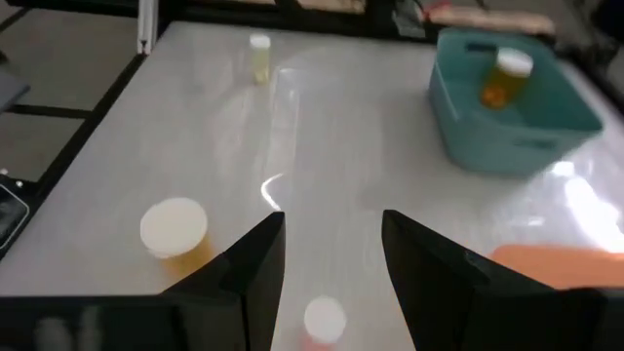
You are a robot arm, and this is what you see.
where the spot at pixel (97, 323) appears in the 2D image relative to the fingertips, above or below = Below.
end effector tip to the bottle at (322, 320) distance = 4.4 in.
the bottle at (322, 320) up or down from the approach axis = Down.
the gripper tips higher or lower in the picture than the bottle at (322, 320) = Higher.
